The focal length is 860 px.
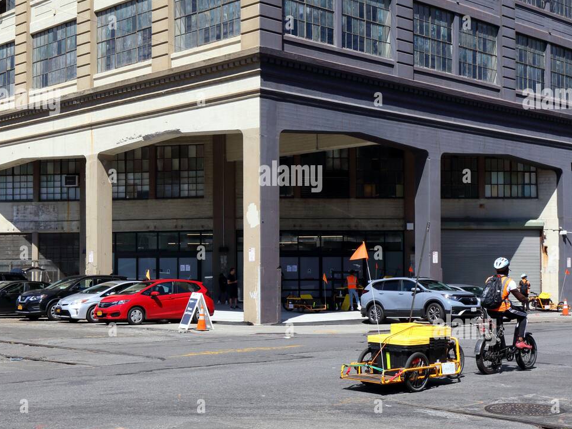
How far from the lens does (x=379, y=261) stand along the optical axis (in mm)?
40476

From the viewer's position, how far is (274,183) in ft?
95.8

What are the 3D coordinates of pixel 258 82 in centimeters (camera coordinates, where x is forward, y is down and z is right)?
(2903, -449, -92)

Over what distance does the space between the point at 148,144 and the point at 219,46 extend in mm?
6003

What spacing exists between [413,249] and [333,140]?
7.06 m

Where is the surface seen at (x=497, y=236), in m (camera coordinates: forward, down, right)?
(41.87, 1.10, 10.36)

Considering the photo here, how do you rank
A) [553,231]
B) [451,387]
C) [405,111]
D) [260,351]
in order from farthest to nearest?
[553,231] > [405,111] > [260,351] > [451,387]

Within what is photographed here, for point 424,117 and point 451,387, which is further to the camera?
point 424,117

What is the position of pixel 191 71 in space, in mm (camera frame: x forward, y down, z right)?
(31192, -5228, -3442)

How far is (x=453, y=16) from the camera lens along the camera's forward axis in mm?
37392

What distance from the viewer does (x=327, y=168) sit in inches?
1582

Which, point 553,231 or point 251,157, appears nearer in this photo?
point 251,157

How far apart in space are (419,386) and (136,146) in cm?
2435

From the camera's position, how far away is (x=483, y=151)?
1503 inches

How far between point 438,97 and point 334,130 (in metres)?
6.44

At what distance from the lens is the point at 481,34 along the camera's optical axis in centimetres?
3901

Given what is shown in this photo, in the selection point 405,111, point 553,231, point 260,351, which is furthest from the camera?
point 553,231

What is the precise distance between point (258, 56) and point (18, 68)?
1774cm

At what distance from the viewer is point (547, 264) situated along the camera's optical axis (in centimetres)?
4197

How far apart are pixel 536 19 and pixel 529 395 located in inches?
1291

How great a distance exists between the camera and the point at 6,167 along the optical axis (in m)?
43.9

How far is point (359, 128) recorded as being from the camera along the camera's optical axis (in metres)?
32.4

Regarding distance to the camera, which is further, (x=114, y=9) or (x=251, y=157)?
(x=114, y=9)
